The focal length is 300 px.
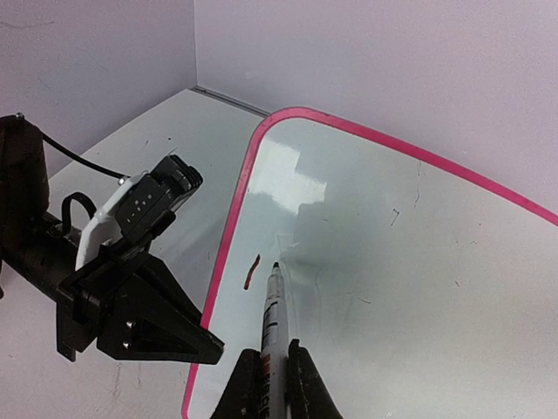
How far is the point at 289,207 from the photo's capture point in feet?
0.51

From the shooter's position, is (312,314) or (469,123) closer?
(312,314)

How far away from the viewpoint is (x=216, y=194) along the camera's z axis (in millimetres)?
449

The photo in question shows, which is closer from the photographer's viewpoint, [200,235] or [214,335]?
[214,335]

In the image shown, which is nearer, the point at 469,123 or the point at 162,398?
the point at 162,398

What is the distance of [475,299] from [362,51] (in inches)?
17.50

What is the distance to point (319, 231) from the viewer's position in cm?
15.5

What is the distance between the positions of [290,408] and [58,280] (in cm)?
17.6

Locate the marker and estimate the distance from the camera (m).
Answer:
[268, 327], 0.104 m

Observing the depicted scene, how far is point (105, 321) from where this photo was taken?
16.3 centimetres

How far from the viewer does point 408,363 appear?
0.16 m

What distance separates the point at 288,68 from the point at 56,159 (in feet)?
1.58

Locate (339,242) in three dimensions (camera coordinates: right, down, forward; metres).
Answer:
(0.035, 0.016, 0.153)

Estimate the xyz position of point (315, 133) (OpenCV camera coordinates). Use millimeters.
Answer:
(21, -38, 144)

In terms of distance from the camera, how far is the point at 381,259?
0.15 m

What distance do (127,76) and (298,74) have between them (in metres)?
0.35

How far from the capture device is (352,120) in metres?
0.55

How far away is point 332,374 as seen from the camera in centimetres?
17.3
